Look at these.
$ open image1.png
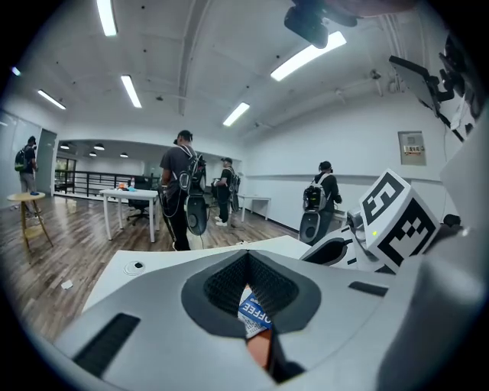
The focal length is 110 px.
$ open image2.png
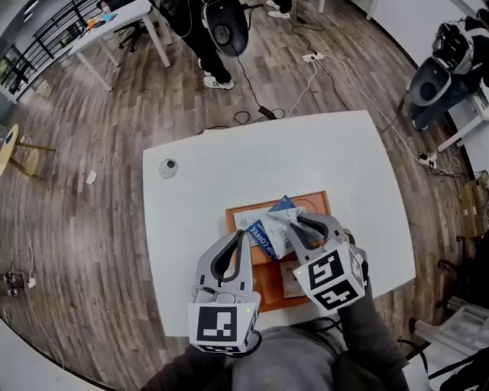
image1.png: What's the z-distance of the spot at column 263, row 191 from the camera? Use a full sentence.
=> The range from the camera to the spot at column 263, row 191 is 3.88 m.
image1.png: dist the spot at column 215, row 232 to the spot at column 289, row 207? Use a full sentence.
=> Measured point to point, the spot at column 215, row 232 and the spot at column 289, row 207 are 1.95 m apart.
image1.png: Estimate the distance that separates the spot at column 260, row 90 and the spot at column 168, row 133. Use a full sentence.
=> The real-world distance between the spot at column 260, row 90 and the spot at column 168, row 133 is approximately 3.18 m.
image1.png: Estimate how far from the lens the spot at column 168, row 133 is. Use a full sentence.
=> The spot at column 168, row 133 is at a depth of 3.22 m.
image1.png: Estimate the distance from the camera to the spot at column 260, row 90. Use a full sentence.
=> The spot at column 260, row 90 has a depth from the camera of 2.17 m.
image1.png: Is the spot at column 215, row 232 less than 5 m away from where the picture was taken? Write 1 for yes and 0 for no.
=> 1
